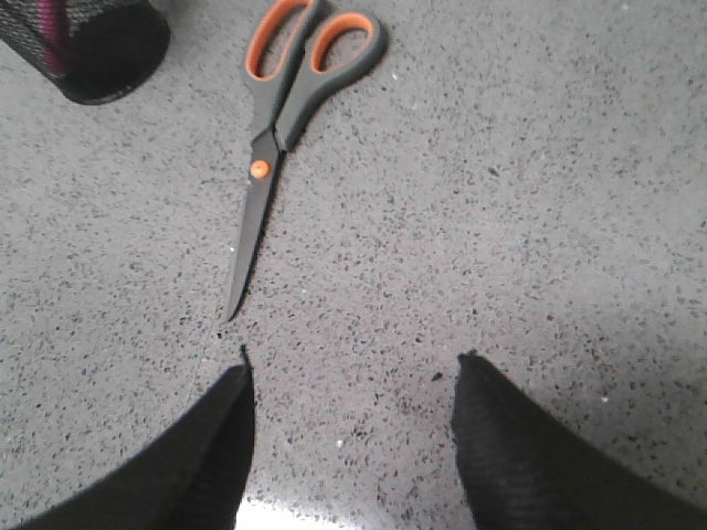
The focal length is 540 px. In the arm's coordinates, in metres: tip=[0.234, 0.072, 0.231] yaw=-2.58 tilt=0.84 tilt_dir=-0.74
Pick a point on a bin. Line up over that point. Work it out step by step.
Bin: pixel (90, 45)
Spot straight below the gripper: (443, 448)
Gap right in the picture ≈ -0.178 m
Gap up in the picture ≈ 0.229 m
Picture right, in the arm's axes = (cos(yaw), sin(yaw)) = (cos(-2.58), sin(-2.58)) = (-0.846, -0.533)
Picture up, in the arm's axes = (-sin(yaw), cos(yaw)) = (0.533, -0.846)
Move = gap right × picture right + gap up × picture up = -0.178 × (-0.846, -0.533) + 0.229 × (0.533, -0.846) = (0.273, -0.099) m
Target = tip + move = (0.234, 0.072) + (0.273, -0.099) = (0.507, -0.027) m
Distance to move = √(0.273² + (-0.099)²) = 0.290 m
Lined up already (within 0.02 m)? 0.290 ≥ 0.02, so no
